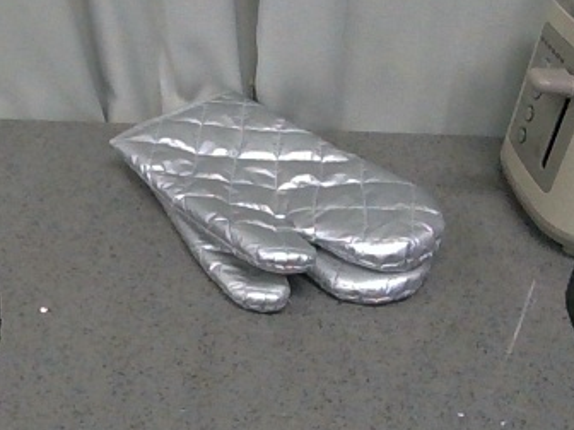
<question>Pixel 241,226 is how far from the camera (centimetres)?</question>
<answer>50.1 cm</answer>
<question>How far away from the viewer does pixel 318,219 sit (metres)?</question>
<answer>0.524 m</answer>
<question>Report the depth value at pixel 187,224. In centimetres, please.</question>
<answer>53.5 cm</answer>
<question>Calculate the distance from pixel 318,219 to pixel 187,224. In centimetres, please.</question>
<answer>10.3 cm</answer>
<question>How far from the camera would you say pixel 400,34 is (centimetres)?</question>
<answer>65.1 cm</answer>
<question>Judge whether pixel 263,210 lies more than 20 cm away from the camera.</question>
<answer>yes</answer>
